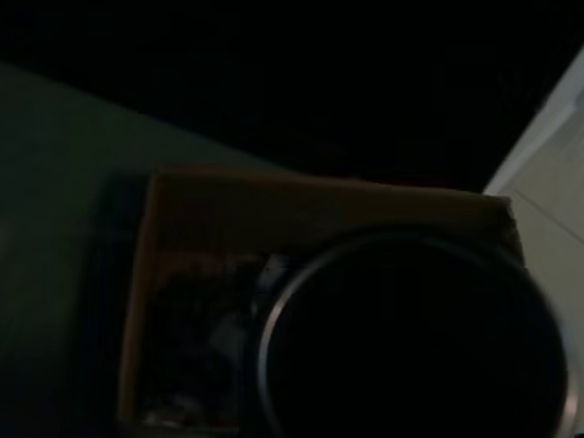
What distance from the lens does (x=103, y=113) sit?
928mm

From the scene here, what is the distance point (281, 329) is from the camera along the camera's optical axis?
0.237ft

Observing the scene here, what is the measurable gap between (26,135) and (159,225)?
275 millimetres

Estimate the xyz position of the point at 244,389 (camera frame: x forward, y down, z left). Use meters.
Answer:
(0.068, 0.018, 0.005)

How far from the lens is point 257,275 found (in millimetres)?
796

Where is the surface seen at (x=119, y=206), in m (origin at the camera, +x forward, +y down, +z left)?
(0.864, -0.018, 0.225)

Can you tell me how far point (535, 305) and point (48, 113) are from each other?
3.054ft

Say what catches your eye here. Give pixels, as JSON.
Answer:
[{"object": "cardboard box", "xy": [313, 206]}]

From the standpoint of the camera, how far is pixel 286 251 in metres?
0.803

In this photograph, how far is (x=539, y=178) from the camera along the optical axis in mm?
1002

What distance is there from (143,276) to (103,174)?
0.234 meters

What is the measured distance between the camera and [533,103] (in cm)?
65.8

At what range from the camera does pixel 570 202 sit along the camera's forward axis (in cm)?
98.7

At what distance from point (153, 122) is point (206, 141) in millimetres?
80

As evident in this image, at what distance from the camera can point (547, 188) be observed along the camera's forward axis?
3.260ft
